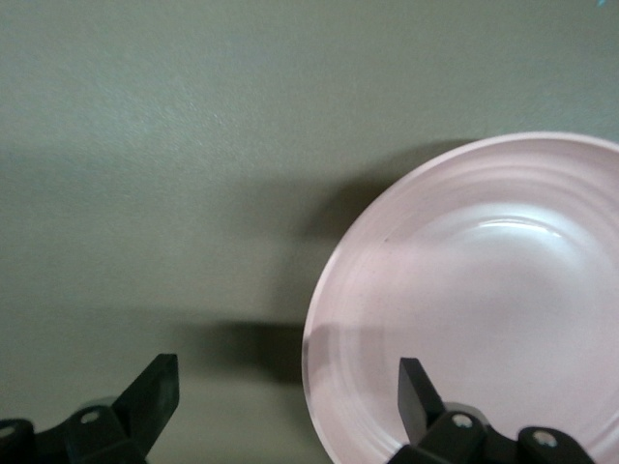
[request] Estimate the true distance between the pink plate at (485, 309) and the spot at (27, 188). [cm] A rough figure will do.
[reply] ~23 cm
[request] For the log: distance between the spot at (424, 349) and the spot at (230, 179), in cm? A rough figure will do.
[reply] Around 13 cm.
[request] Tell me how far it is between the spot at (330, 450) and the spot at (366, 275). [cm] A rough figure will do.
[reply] 8 cm or so.
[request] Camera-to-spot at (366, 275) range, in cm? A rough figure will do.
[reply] Roughly 19 cm.
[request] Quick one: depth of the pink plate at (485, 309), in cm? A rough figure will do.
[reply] Around 19 cm.
